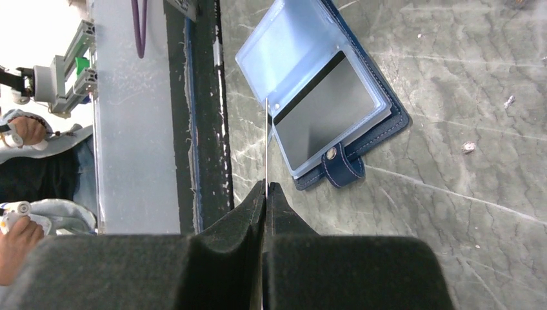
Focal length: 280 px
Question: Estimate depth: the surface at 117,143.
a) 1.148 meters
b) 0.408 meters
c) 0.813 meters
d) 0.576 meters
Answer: d

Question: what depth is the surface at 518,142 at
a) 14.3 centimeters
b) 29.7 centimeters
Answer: a

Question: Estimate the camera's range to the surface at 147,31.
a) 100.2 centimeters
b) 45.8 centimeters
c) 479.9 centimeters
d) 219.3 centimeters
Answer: b

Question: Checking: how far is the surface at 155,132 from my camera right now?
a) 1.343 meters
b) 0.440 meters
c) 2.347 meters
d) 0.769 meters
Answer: b

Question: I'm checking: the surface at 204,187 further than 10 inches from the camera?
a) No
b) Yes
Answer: b

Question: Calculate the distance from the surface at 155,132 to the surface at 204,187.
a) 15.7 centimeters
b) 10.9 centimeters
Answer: a

